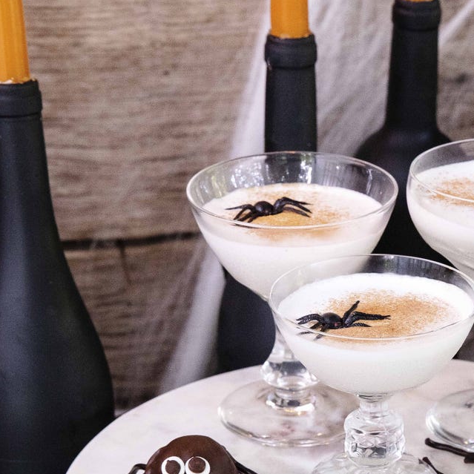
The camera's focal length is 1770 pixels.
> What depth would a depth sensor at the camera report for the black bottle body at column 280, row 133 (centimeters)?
~97.6 centimetres
